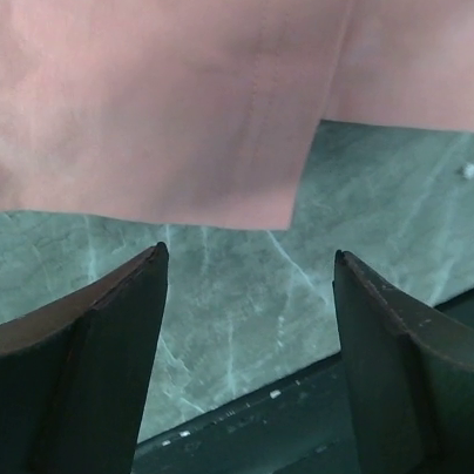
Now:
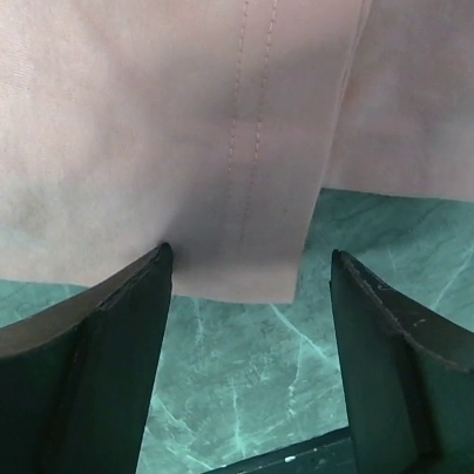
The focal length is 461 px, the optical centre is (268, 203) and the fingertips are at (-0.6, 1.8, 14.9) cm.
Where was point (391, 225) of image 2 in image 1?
[370, 156]
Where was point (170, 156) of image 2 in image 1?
[202, 85]
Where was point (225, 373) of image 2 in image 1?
[224, 306]
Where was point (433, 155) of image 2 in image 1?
[406, 89]
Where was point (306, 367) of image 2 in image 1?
[295, 297]
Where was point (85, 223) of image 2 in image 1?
[116, 151]
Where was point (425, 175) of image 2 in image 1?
[399, 106]
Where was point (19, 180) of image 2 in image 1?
[65, 102]
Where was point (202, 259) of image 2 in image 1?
[215, 188]
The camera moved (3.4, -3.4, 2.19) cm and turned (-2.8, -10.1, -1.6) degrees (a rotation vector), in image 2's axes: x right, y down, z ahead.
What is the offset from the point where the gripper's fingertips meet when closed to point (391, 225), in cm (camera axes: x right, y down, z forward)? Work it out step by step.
Match in image 1: (370, 156)
Lens distortion: small
Without the rotation = (370, 156) rotated by (2.8, 10.1, 1.6) degrees = (462, 134)
Disparity in y = 134 − 225 = -91 px
Pixels from centre = 134 − 203 = -69 px
Depth = (focal length × move down − pixels from centre × move ahead) ÷ disparity = (461 × (-3.4) − (-69) × 2.19) ÷ (-91) = (-1567.4 − (-151.11)) ÷ (-91) = -1416.29 ÷ (-91) = 15.6 cm
Right of the camera = (x − centre x) × depth ÷ focal length = (391 − 268) × 15.6 ÷ 461 = 4.2 cm
Down from the camera = (y − centre y) × depth ÷ focal length = (225 − 203) × 15.6 ÷ 461 = 0.7 cm
Offset = (right, down, depth) − fingertips = (4.2, 0.7, 15.6) − (-0.6, 1.8, 14.9) = (4.8, -1.1, 0.7) cm
Between the fingers? maybe
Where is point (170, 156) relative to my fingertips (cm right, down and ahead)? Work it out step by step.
Match in image 1: (202, 85)
Lens distortion: small
Without the rotation = (202, 85) rotated by (2.8, 10.1, 1.6) degrees = (287, 61)
Disparity in x = 287 − 170 = 117 px
Pixels from centre = 287 − 268 = 19 px
Depth = (focal length × move right − pixels from centre × move ahead) ÷ disparity = (461 × 3.4 − 19 × 2.19) ÷ 117 = (1567.4 − 41.61) ÷ 117 = 1525.79 ÷ 117 = 13.0 cm
Right of the camera = (x − centre x) × depth ÷ focal length = (170 − 268) × 13.0 ÷ 461 = -2.8 cm
Down from the camera = (y − centre y) × depth ÷ focal length = (156 − 203) × 13.0 ÷ 461 = -1.3 cm
Offset = (right, down, depth) − fingertips = (-2.8, -1.3, 13.0) − (-0.6, 1.8, 14.9) = (-2.2, -3.1, -1.9) cm
Between the fingers? no
